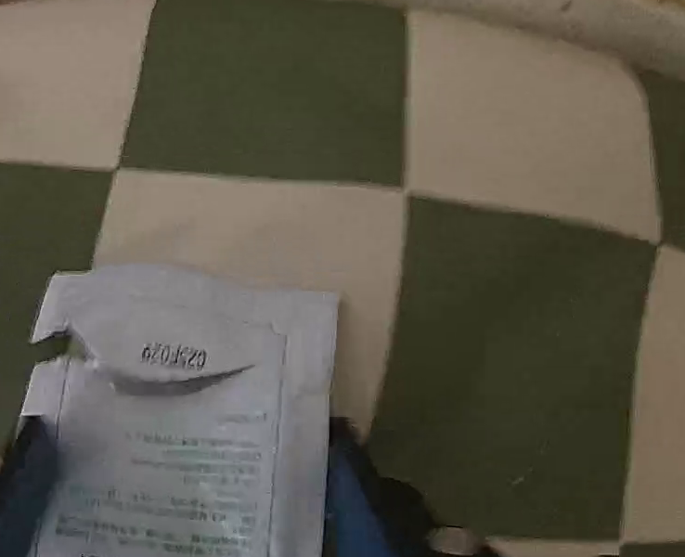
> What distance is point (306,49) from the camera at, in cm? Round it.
About 16 cm.
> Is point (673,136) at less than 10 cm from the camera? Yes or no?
no
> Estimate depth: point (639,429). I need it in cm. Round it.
Maybe 14 cm.
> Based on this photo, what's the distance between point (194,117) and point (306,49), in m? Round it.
0.04 m
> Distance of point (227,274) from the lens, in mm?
Its depth is about 135 mm.
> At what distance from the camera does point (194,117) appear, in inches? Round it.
The camera is 6 in from point (194,117).
